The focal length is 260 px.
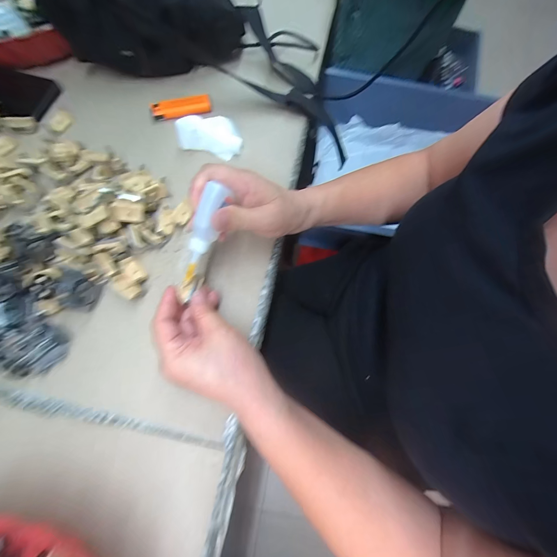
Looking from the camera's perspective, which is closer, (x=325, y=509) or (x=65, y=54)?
(x=325, y=509)

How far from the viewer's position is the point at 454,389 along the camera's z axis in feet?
0.525

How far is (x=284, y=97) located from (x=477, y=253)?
0.333 metres

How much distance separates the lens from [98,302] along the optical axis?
27.8 centimetres

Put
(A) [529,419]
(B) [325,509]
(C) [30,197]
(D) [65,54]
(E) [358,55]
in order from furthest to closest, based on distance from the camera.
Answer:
(E) [358,55]
(D) [65,54]
(C) [30,197]
(B) [325,509]
(A) [529,419]

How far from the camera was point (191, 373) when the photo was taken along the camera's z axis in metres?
0.205

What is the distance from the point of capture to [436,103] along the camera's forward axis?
0.664m

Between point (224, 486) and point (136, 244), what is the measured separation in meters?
0.254

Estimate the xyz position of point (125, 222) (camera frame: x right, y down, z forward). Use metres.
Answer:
(-0.170, -0.062, 0.293)

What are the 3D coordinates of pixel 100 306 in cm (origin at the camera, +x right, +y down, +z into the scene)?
(-18.8, 3.0, 27.9)

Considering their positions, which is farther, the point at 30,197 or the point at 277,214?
the point at 30,197

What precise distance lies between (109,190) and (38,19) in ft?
1.240

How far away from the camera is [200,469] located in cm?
23.4

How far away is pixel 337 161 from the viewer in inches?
26.66

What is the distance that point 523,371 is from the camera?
0.132 metres

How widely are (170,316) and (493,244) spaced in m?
0.245

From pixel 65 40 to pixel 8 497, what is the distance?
53.2 cm

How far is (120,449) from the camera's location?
9.35 inches

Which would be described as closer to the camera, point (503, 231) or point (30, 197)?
point (503, 231)

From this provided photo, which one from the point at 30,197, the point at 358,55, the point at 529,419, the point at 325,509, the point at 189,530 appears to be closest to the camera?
the point at 529,419

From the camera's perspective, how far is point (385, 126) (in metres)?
0.688

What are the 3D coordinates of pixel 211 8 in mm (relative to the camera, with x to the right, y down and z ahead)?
(-95, -382, 374)

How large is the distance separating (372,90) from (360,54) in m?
0.110
